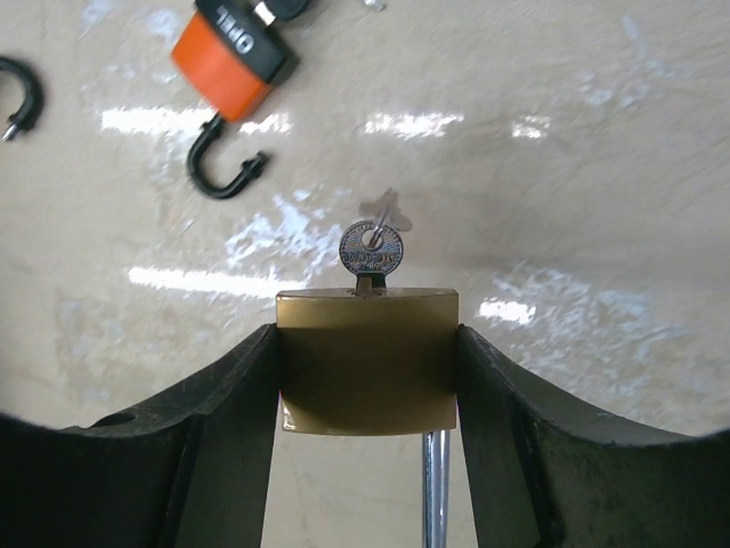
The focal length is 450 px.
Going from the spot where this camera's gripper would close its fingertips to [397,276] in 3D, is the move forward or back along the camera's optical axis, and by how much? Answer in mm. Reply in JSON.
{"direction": "forward", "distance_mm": 80}

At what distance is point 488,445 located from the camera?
0.100m

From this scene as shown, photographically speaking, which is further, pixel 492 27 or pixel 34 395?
pixel 34 395

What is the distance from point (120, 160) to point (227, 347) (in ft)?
0.390

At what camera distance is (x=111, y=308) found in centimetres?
27.3

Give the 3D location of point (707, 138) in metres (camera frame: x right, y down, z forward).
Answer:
(0.139, -0.059, 0.184)

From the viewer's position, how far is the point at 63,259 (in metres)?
0.269

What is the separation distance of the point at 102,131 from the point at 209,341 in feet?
0.423

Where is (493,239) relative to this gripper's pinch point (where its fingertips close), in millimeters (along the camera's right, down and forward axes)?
(58, -38, 64)

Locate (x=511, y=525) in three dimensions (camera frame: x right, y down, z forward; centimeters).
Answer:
(2.6, 4.7, 8.5)

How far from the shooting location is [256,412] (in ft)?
0.348

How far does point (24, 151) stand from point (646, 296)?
13.33 inches

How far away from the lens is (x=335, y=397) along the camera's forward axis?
13.6 centimetres

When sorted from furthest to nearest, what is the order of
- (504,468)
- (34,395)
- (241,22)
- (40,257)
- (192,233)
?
(34,395) → (40,257) → (192,233) → (241,22) → (504,468)

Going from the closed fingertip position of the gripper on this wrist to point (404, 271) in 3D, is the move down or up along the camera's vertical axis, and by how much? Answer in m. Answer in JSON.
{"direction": "up", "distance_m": 0.023}

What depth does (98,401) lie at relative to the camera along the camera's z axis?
0.975ft

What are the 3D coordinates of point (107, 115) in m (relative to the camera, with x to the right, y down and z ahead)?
(-0.141, -0.088, 0.236)

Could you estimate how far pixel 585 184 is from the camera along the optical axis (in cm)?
19.9

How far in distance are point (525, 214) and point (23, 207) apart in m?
0.285

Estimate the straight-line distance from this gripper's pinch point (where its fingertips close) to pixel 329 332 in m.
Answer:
0.020

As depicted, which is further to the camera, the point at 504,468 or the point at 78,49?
the point at 78,49

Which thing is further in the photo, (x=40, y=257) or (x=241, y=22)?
(x=40, y=257)

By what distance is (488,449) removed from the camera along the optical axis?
0.100 meters

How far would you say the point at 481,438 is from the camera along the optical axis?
106 millimetres

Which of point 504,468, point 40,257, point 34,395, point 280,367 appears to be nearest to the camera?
point 504,468

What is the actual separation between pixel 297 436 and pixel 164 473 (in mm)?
223
